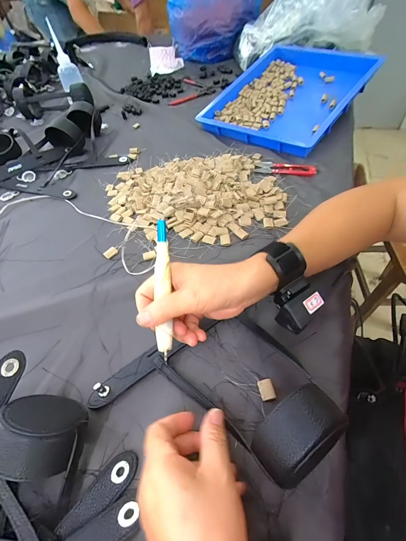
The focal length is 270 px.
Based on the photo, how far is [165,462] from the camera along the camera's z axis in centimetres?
19.4

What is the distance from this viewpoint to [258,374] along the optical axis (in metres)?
0.293

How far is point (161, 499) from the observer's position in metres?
0.177

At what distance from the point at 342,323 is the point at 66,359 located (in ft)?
1.109

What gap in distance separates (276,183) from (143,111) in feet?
1.564

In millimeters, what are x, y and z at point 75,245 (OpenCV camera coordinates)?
(-213, -42, 443)

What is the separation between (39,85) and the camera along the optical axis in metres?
0.886

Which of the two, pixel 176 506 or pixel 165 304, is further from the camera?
pixel 165 304

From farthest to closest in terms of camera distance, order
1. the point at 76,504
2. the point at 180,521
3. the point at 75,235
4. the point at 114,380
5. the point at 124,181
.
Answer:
the point at 124,181 → the point at 75,235 → the point at 114,380 → the point at 76,504 → the point at 180,521

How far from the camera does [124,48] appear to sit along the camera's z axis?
1.078 meters

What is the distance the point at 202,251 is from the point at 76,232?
22.6cm

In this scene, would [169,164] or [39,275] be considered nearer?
[39,275]

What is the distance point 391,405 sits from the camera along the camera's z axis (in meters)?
0.325

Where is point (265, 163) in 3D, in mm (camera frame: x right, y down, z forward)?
(121, -208, 515)

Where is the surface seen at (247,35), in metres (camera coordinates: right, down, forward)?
(0.129, -0.677, 0.765)

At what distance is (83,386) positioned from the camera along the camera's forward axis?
304 millimetres

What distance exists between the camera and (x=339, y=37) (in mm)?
684

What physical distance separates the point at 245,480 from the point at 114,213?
0.421 metres

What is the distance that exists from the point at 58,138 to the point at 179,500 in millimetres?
684

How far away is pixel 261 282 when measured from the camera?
0.267 m

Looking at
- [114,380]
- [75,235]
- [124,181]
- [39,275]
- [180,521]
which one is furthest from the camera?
[124,181]

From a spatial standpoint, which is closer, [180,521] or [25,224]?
[180,521]

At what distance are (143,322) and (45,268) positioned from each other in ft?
0.857
